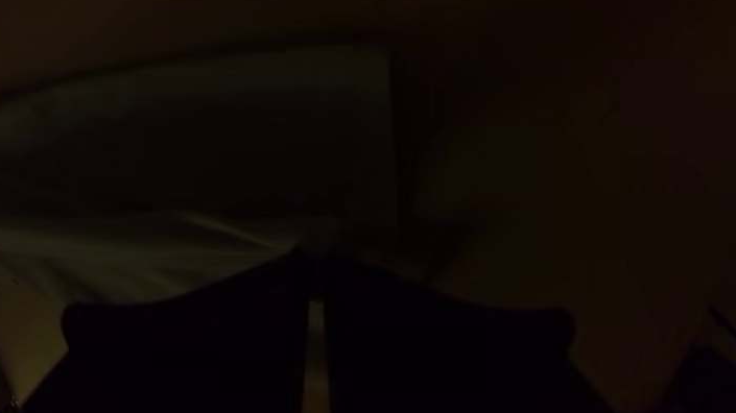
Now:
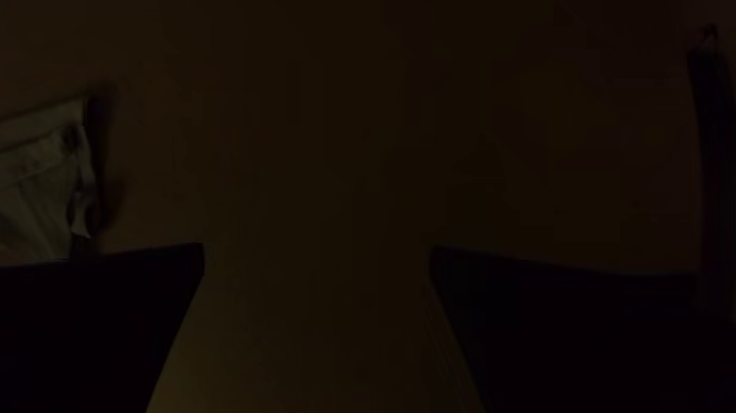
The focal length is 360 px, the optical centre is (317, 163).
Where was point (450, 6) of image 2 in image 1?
[504, 0]
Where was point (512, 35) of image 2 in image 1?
[584, 59]
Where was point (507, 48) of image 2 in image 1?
[576, 78]
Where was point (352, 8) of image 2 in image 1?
out of view
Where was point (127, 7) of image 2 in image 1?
out of view
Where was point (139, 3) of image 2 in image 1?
out of view
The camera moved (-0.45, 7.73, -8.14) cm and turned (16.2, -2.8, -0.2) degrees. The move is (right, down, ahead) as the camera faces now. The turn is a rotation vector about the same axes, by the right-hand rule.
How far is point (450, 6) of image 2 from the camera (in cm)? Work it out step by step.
Match in image 1: (504, 0)
Lens distortion: too large to triangulate
Estimated depth ≈ 22.1 cm
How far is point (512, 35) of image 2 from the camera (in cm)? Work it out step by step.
Match in image 1: (584, 59)
Lens distortion: too large to triangulate
Estimated depth ≈ 21.1 cm
